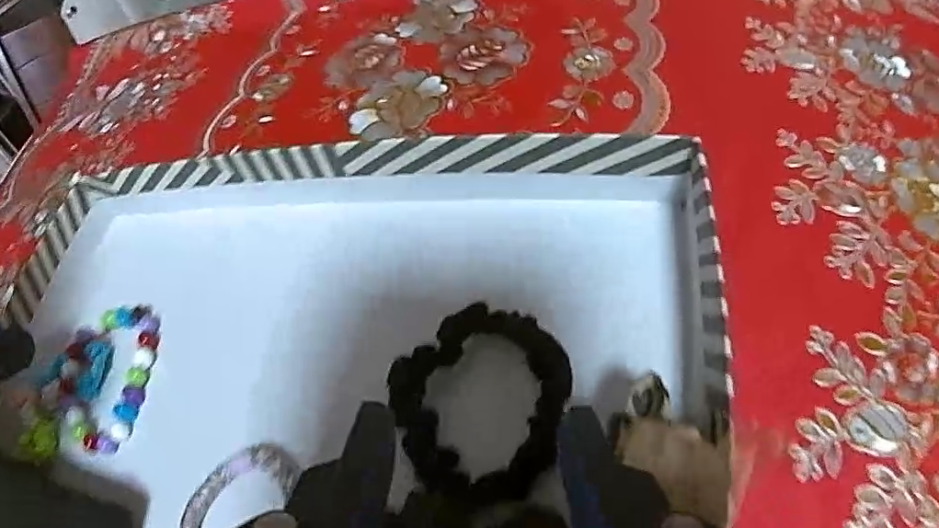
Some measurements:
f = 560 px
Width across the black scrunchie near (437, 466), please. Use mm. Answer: I'd say 62 mm.
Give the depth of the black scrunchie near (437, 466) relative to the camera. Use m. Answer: It's about 0.172 m away.
